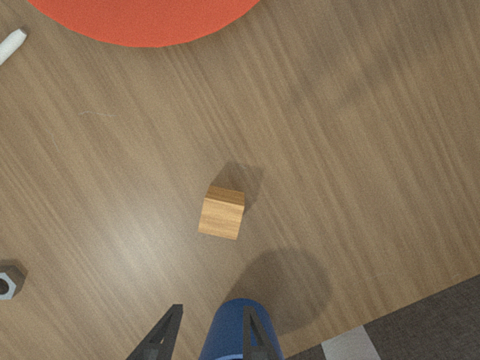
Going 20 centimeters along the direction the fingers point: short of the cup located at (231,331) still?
No

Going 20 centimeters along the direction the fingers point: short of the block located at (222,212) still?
No

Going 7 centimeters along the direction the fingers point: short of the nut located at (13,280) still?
Yes

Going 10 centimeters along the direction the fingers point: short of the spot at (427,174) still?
Yes

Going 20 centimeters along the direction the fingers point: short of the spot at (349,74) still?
No

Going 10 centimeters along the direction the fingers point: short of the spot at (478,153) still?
Yes

